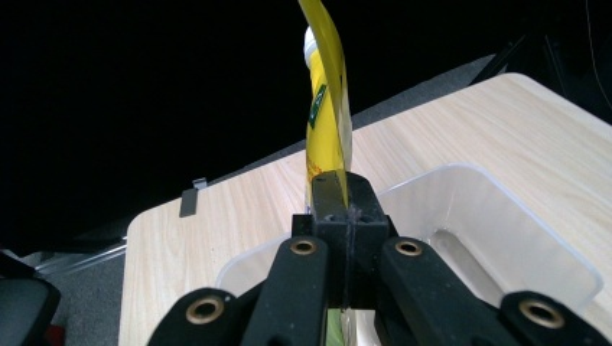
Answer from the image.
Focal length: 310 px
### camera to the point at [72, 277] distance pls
46.1 inches

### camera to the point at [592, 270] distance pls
7.8 inches

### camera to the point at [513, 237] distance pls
9.9 inches

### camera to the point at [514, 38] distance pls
46.9 inches

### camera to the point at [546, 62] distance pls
45.3 inches

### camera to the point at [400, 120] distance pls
17.7 inches

